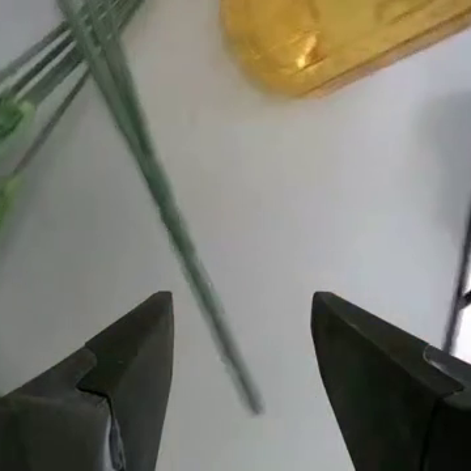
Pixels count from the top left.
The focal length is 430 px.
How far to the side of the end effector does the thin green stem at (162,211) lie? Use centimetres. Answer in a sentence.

Measured left/right from the fingertips, the thin green stem at (162,211) sits 2.6 cm to the left.

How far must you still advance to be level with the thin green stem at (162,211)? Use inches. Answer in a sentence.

Along the tool axis, the thin green stem at (162,211) sits beyond the tool tip by 2.2 in.

